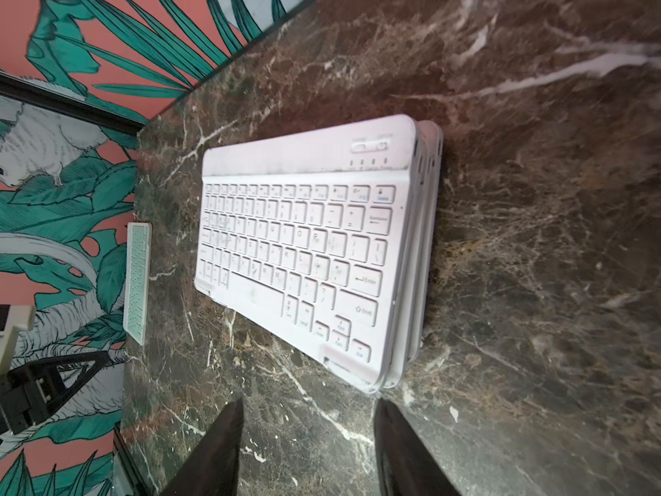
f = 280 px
A straight line from pixel (529, 335) to the single mint-green keypad at (136, 280) would be 69.5 centimeters long.
Of the single mint-green keypad at (136, 280) and pixel (219, 89), the one with the larger depth is the single mint-green keypad at (136, 280).
Measured from the camera, the farther of pixel (529, 335) and pixel (259, 323) is pixel (259, 323).
The distance between the lens and pixel (156, 465) is 48.4 centimeters.
